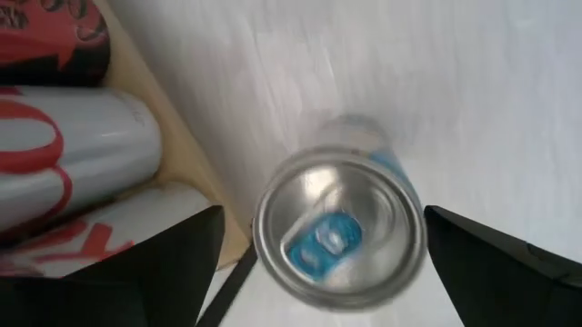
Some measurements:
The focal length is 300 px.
- Say whether the red canned beverage @ [53, 30] is less than 200 millimeters from the pincer tips.
- Yep
- Fingertips to the can @ [340, 230], what's the distance?
- 12 millimeters
